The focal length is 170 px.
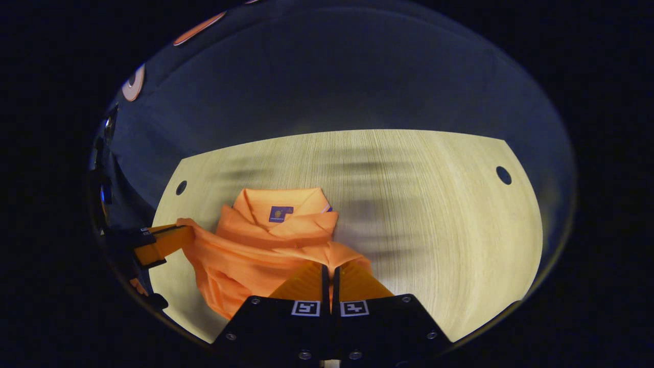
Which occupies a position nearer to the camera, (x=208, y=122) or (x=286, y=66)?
(x=286, y=66)

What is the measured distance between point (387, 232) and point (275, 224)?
165 millimetres

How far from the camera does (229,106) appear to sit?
0.249 metres

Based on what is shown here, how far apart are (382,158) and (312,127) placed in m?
0.162

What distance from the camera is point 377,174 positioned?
10.46 inches

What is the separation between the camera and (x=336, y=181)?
0.271 metres

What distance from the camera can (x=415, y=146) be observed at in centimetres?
28.8

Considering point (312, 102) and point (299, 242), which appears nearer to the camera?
point (299, 242)

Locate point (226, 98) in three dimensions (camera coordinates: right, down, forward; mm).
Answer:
(-198, -197, 228)

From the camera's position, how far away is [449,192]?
0.220 m

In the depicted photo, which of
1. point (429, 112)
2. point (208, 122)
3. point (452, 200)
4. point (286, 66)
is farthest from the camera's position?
point (208, 122)

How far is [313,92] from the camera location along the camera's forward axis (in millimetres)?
237

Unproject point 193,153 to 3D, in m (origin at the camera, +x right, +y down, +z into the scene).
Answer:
(-0.443, -0.132, 0.394)

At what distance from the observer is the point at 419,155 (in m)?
0.274

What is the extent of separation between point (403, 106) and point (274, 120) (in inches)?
10.24

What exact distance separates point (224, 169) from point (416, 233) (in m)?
0.424

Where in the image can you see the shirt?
(255, 245)

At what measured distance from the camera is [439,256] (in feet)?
0.552
